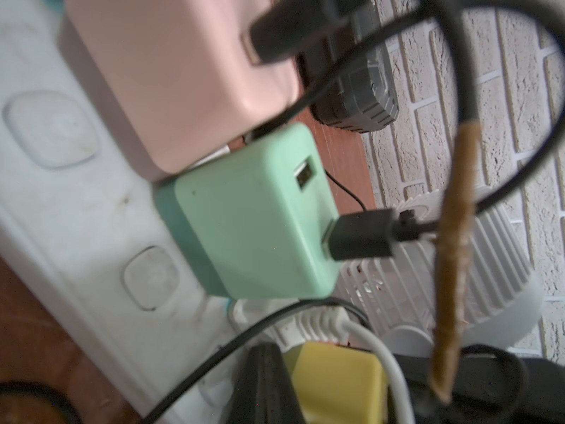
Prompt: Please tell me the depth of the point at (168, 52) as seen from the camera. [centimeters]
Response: Around 5 cm

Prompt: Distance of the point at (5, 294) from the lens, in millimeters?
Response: Around 57 mm

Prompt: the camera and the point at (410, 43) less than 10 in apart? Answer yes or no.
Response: No

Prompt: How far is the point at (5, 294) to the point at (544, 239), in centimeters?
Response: Around 72 cm

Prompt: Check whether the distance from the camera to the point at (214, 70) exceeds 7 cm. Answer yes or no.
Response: No

